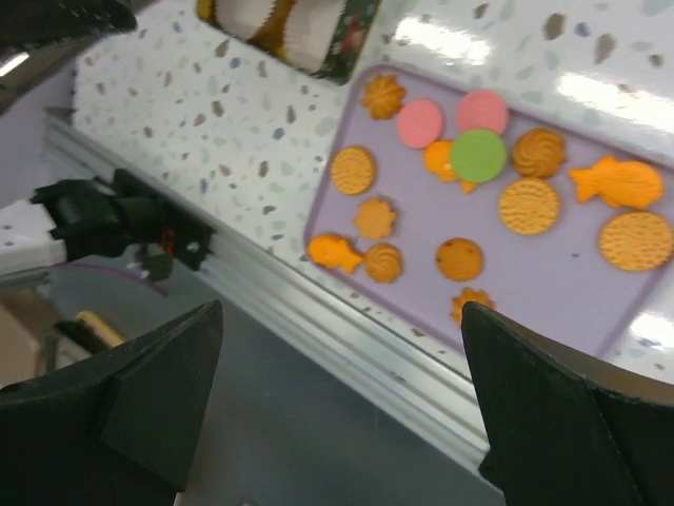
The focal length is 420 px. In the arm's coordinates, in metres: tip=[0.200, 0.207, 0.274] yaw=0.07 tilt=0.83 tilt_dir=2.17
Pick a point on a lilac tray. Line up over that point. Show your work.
Lilac tray: pixel (551, 281)
Going straight down, the gripper lands at: (485, 233)
Offset right in the image: about 0.057 m
Offset up in the image: about -0.038 m
Image right, in the arm's axes = (cos(yaw), sin(yaw)) = (cos(0.07), sin(0.07)) = (0.998, 0.070)
Image up, in the arm's axes = (-sin(yaw), cos(yaw)) = (-0.070, 0.998)
Move = offset right * image right + offset up * image up = 0.057 * (0.998, 0.070) + (-0.038) * (-0.070, 0.998) = (0.060, -0.034) m
Goal = tip + move = (0.200, 0.207) + (0.060, -0.034) = (0.260, 0.173) m
Distance to move = sqrt(0.060^2 + (-0.034)^2) = 0.069 m
Lined up to begin with (within 0.02 m)? 0.069 >= 0.02, so no
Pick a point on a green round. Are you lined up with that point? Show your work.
Green round: pixel (478, 158)
Going straight down, the gripper lands at: (485, 233)
Offset right in the image: about -0.005 m
Offset up in the image: about 0.064 m
Image right, in the arm's axes = (cos(yaw), sin(yaw)) = (cos(0.07), sin(0.07)) = (0.998, 0.070)
Image up, in the arm's axes = (-sin(yaw), cos(yaw)) = (-0.070, 0.998)
Move = offset right * image right + offset up * image up = -0.005 * (0.998, 0.070) + 0.064 * (-0.070, 0.998) = (-0.009, 0.064) m
Goal = tip + move = (0.200, 0.207) + (-0.009, 0.064) = (0.191, 0.271) m
Distance to move = sqrt((-0.009)^2 + 0.064^2) = 0.065 m
Lined up (within 0.02 m)? 0.065 >= 0.02, so no
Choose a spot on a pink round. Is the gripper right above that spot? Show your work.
Pink round: pixel (422, 116)
Going straight down, the gripper lands at: (485, 233)
Offset right in the image: about -0.059 m
Offset up in the image: about 0.103 m
Image right, in the arm's axes = (cos(yaw), sin(yaw)) = (cos(0.07), sin(0.07)) = (0.998, 0.070)
Image up, in the arm's axes = (-sin(yaw), cos(yaw)) = (-0.070, 0.998)
Move = offset right * image right + offset up * image up = -0.059 * (0.998, 0.070) + 0.103 * (-0.070, 0.998) = (-0.066, 0.099) m
Goal = tip + move = (0.200, 0.207) + (-0.066, 0.099) = (0.134, 0.306) m
Distance to move = sqrt((-0.066)^2 + 0.099^2) = 0.119 m
Lined up (within 0.02 m)? 0.119 >= 0.02, so no
